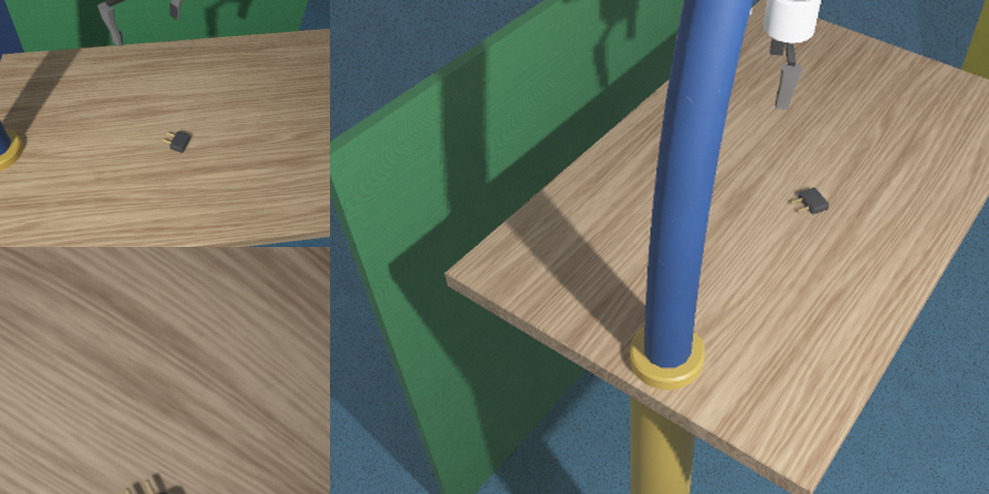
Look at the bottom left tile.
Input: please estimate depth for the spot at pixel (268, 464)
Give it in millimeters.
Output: The spot at pixel (268, 464) sits about 333 millimeters away.
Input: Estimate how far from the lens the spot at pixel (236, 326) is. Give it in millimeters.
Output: Maybe 325 millimeters.
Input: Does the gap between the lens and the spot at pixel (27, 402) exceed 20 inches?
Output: no
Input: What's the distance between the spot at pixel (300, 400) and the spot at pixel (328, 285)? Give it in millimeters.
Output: My estimate is 111 millimeters.
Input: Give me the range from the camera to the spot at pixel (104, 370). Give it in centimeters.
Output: Roughly 31.8 centimeters from the viewpoint.
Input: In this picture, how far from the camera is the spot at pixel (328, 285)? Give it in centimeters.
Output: About 32.9 centimeters from the camera.
